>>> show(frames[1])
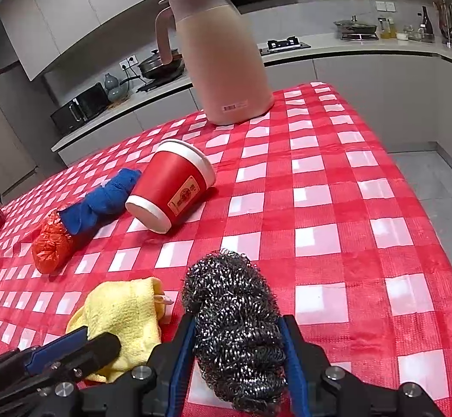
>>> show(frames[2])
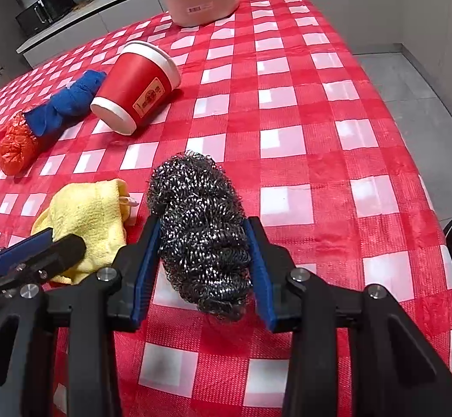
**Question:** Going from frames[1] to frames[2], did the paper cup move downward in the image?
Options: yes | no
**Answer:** no

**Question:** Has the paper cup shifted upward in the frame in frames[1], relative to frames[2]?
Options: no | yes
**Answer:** no

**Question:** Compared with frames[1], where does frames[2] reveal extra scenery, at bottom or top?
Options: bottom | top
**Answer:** bottom

